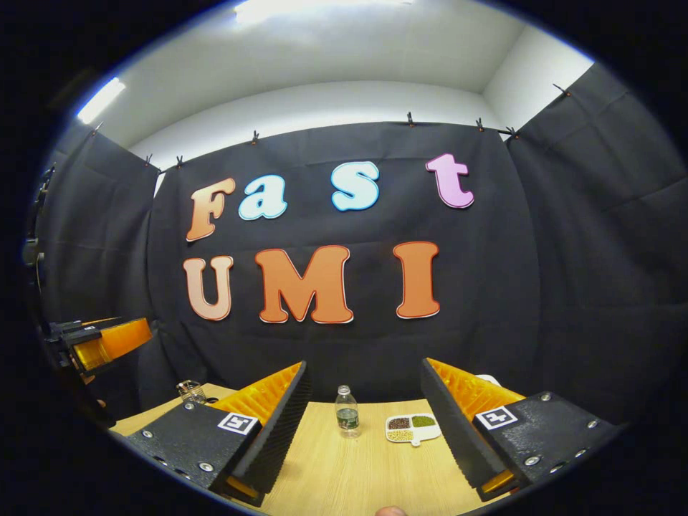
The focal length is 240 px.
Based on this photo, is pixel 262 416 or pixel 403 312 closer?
pixel 262 416

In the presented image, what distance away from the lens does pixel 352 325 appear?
30.00 inches

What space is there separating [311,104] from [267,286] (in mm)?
1223

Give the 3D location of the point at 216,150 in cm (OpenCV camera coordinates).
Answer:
(-77.3, -72.5, 106.4)

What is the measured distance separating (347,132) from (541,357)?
137.0cm

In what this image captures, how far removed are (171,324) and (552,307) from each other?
1.671m

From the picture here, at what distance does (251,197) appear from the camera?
2.878 feet

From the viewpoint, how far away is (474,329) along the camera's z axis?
70.1 cm

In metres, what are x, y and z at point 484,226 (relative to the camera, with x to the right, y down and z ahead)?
(0.531, -0.139, 0.748)

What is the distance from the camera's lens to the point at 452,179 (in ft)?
2.598

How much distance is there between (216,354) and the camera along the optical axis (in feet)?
2.678

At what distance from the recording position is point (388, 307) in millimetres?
755

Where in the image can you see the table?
[360,466]

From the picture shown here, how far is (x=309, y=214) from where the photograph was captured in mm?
834

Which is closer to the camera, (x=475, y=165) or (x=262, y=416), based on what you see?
(x=262, y=416)

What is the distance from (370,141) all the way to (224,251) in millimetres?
798

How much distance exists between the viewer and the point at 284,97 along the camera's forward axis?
1153 millimetres

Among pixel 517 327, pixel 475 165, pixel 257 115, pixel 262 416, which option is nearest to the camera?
pixel 262 416
